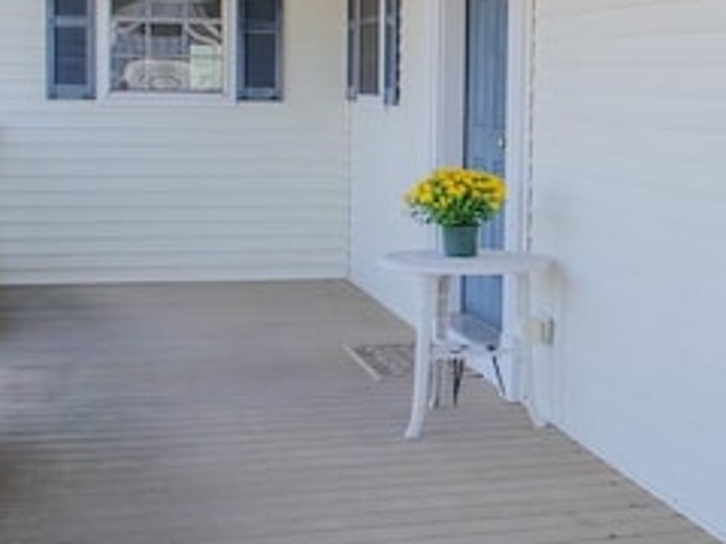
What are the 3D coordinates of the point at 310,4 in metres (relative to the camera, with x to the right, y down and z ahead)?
(-0.36, -1.84, 9.88)

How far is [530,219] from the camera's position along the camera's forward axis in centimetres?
608

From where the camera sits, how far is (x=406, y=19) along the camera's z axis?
8.11m

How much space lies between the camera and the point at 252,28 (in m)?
9.84

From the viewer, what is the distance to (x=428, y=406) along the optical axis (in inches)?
237

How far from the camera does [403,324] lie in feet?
27.1

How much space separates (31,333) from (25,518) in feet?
11.3

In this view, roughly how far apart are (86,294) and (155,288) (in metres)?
0.49

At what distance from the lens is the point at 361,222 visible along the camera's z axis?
31.9ft

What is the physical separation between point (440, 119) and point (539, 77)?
145 centimetres

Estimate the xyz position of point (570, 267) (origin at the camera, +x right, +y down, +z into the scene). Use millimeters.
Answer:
(824, -17, 5624)

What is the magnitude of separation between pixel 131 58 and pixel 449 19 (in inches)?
130

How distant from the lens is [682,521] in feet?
14.7

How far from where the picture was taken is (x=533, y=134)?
6031 mm

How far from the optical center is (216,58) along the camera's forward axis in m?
9.95

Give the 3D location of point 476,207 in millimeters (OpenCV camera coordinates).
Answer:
(455, -261, 5694)
